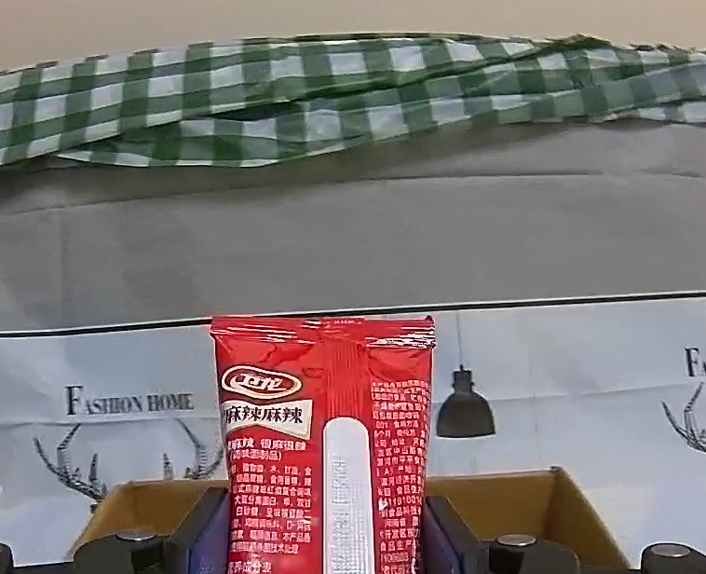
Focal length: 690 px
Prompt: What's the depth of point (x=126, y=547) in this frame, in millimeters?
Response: 92 mm

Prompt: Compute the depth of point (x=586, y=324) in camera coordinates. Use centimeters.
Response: 65.9 cm

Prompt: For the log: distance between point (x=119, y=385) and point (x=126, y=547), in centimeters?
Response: 59.1 cm

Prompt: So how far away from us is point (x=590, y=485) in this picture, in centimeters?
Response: 60.1 cm

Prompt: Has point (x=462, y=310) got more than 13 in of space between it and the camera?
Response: Yes

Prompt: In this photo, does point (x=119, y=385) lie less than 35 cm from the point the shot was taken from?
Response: No

